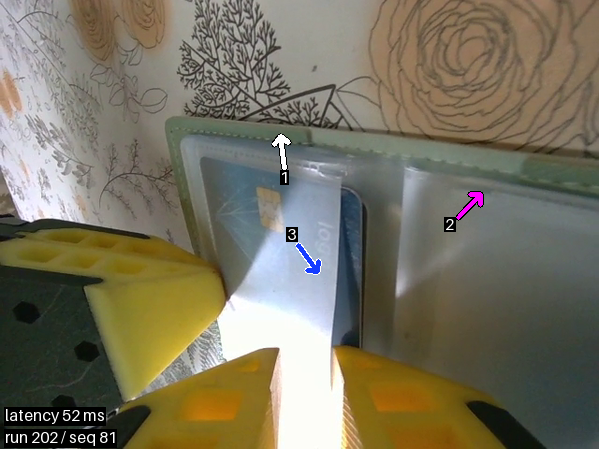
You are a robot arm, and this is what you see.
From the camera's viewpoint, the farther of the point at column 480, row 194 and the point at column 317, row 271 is the point at column 317, row 271.
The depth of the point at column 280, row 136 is 9.3 cm.
